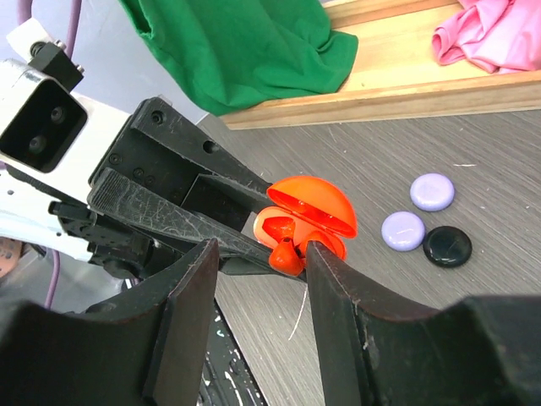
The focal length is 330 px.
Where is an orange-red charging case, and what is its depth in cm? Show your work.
Location: (308, 200)
Endpoints: (265, 208), (356, 222)
Size in the image = sqrt((356 - 265)**2 + (222 - 208)**2) = 92 px
Real size ~ 4.6 cm
Distance = focal length * real size / size in the image = 330 * 4.6 / 92 = 16.5 cm
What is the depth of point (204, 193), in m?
0.21
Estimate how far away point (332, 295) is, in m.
0.09
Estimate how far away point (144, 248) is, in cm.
44.7
